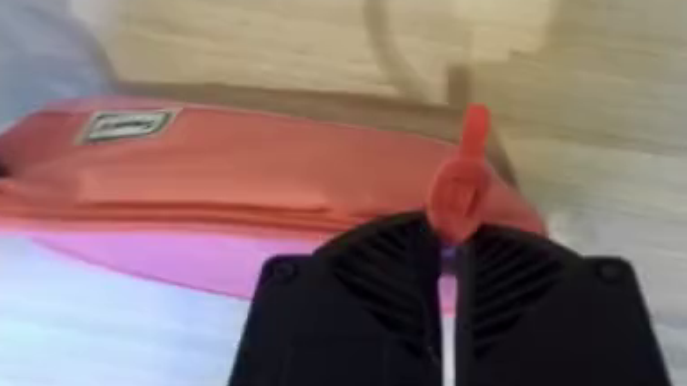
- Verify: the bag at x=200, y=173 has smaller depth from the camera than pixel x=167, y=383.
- yes
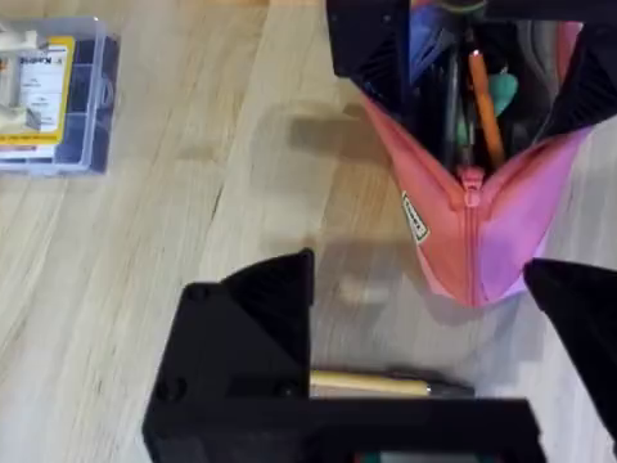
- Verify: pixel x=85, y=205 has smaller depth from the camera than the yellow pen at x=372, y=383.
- no
